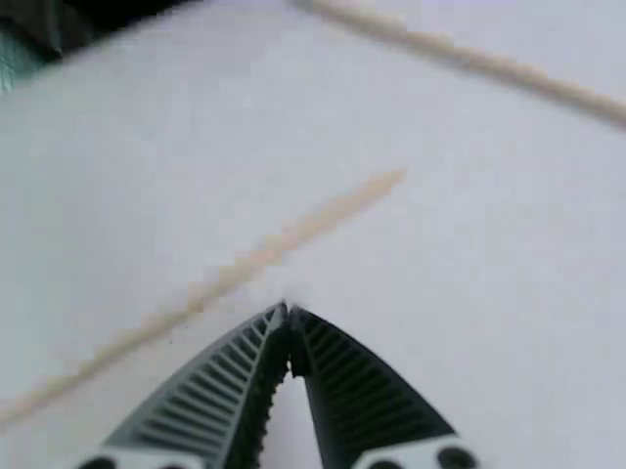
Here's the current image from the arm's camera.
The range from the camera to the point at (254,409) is 9.8 cm.
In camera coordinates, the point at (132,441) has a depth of 8.5 cm.
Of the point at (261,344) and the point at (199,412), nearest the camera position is the point at (199,412).
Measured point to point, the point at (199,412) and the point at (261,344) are 2.5 cm apart.
